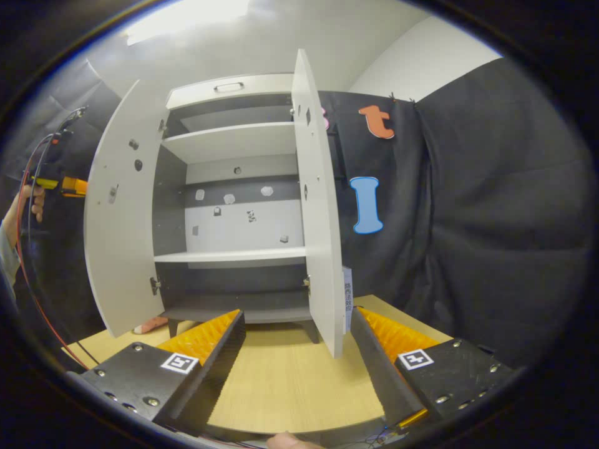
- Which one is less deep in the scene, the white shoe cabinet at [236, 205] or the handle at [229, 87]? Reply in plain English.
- Of the handle at [229, 87] and the white shoe cabinet at [236, 205], the one nearer the lens is the handle.
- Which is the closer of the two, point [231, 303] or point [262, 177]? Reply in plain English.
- In the comparison between point [231, 303] and point [262, 177], the closer to the camera is point [231, 303].
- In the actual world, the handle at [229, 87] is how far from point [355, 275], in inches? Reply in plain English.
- Straight-line distance, the handle at [229, 87] to point [355, 275]: 40.2 inches.
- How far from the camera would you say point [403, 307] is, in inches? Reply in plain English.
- The camera's distance to point [403, 307] comes out to 35.8 inches.
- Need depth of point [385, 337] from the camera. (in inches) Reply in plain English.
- Point [385, 337] lies at roughly 3.9 inches from the camera.
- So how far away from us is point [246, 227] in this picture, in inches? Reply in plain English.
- The photo places point [246, 227] at a depth of 29.9 inches.
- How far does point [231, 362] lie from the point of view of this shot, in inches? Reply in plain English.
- Point [231, 362] appears at a camera distance of 3.7 inches.
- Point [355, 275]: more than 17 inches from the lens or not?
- yes
